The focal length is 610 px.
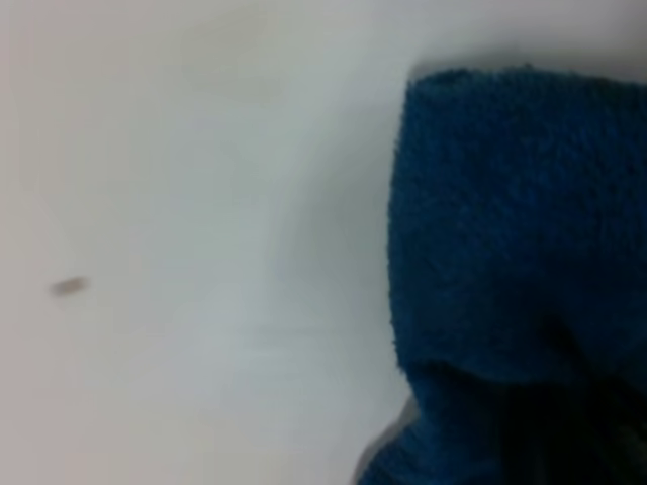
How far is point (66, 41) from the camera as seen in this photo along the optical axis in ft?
0.33

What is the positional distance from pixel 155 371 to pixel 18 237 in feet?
0.13

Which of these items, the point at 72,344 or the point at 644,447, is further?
the point at 72,344

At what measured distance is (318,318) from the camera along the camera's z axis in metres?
0.12

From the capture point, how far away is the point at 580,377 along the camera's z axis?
0.365 ft

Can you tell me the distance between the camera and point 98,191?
4.49 inches

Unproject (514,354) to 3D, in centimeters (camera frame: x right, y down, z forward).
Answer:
(3.5, 1.9, 11.1)

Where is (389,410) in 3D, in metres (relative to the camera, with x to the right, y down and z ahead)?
(0.015, 0.034, 0.129)

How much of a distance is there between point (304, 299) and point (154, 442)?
0.05 m

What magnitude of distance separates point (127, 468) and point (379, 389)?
2.41 inches

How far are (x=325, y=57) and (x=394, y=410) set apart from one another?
0.07m

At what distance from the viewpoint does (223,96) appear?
0.10 m

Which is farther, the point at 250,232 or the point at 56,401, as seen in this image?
the point at 56,401

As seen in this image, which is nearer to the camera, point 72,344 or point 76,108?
point 76,108

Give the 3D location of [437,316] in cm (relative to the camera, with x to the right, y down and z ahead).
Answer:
(2.2, 1.3, 11.5)

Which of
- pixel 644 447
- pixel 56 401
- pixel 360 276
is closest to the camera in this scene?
pixel 644 447

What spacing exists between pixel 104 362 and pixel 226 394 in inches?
1.08

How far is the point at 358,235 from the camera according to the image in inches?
4.33

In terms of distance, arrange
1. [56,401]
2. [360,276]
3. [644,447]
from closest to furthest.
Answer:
[644,447] < [360,276] < [56,401]

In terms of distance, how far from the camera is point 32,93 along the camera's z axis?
10.6 centimetres

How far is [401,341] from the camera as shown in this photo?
11.8 centimetres

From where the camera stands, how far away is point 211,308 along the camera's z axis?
12.3cm
